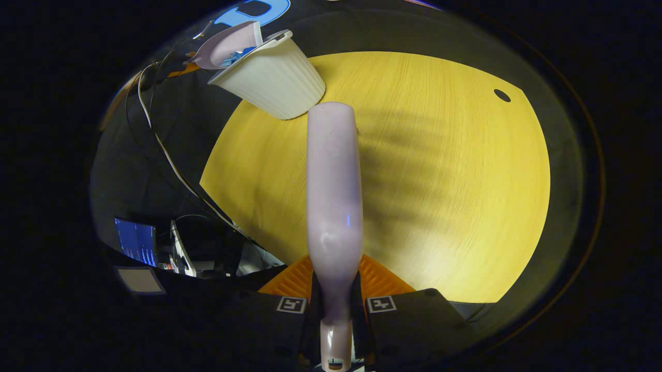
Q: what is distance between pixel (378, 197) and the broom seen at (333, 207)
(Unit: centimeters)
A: 17.1 centimeters
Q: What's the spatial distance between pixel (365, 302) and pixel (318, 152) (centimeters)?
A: 10.0 centimeters
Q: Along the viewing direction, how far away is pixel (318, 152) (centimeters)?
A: 9.7 centimeters
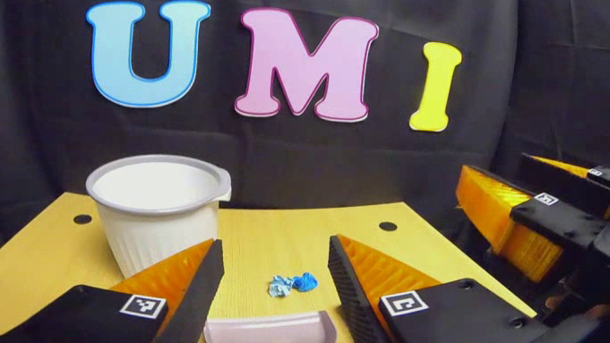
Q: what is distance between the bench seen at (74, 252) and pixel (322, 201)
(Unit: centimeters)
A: 64.9 centimeters
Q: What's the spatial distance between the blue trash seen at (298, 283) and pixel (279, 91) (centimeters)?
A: 48.0 centimeters
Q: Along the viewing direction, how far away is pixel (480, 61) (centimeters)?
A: 70.4 centimeters
